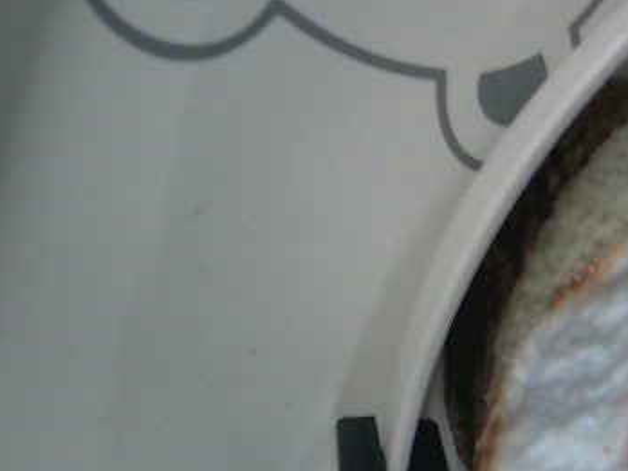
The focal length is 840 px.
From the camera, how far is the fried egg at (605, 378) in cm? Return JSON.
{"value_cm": 17.3}
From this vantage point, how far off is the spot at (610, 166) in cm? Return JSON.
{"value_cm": 16.5}
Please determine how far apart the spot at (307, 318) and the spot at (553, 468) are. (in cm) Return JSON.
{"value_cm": 6.0}
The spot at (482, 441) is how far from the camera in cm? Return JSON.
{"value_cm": 17.0}
